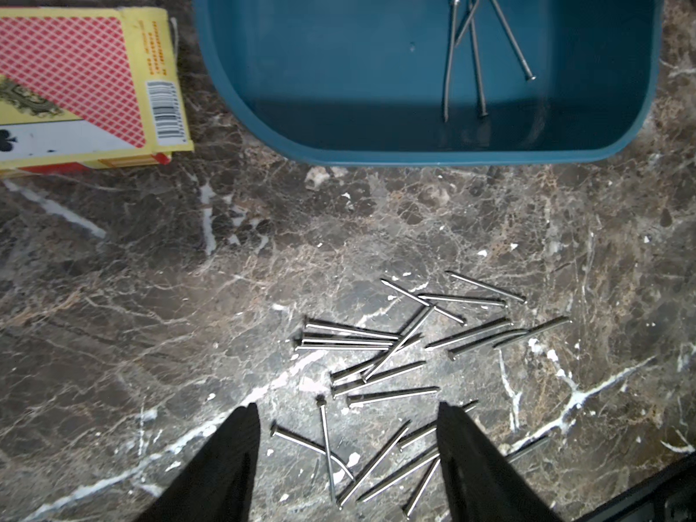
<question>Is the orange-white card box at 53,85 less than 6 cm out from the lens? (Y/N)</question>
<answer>N</answer>
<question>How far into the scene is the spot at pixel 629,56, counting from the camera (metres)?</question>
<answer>0.172</answer>
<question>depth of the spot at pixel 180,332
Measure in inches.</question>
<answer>7.0</answer>
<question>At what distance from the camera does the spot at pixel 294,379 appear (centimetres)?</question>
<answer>19.7</answer>
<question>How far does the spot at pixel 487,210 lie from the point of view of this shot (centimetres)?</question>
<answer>22.2</answer>
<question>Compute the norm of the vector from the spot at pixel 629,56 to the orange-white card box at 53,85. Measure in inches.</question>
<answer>12.2</answer>
